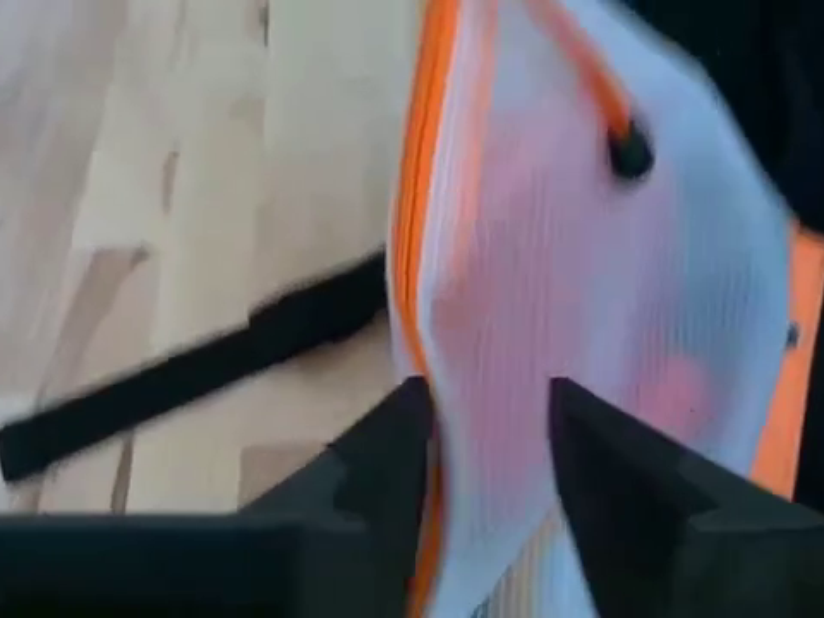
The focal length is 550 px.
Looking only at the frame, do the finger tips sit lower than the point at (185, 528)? No
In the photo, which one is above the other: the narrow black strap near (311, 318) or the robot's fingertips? The narrow black strap near (311, 318)
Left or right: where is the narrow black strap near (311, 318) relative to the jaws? Left
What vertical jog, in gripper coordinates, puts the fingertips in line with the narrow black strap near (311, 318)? 3.1 centimetres down
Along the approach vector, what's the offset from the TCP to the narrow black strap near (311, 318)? Approximately 12.6 centimetres
